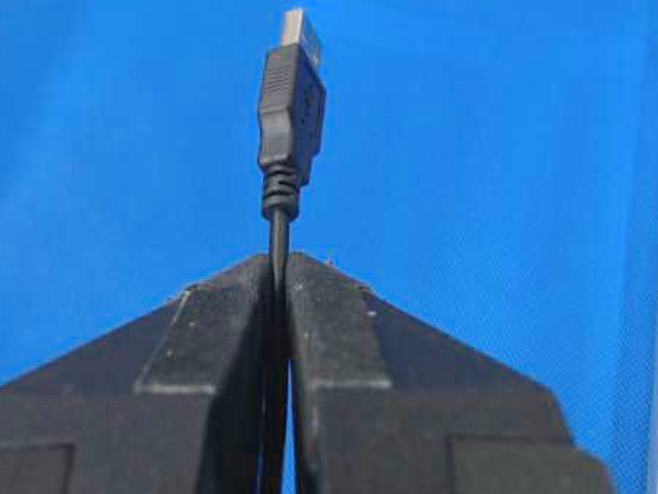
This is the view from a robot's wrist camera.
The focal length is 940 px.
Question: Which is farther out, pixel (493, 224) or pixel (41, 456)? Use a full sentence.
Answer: For pixel (493, 224) versus pixel (41, 456), the deeper object is pixel (493, 224).

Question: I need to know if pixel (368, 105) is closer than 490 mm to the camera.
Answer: Yes.

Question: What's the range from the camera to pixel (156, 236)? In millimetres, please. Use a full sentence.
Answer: In this image, the depth of pixel (156, 236) is roughly 281 mm.

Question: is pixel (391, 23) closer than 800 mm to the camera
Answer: Yes.

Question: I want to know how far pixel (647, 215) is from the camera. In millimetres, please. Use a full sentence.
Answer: The range from the camera to pixel (647, 215) is 287 mm.

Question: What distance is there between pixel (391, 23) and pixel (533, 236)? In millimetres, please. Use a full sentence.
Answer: Pixel (533, 236) lies at a distance from pixel (391, 23) of about 91 mm.

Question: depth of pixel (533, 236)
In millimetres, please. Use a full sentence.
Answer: From the lens, pixel (533, 236) is about 283 mm away.

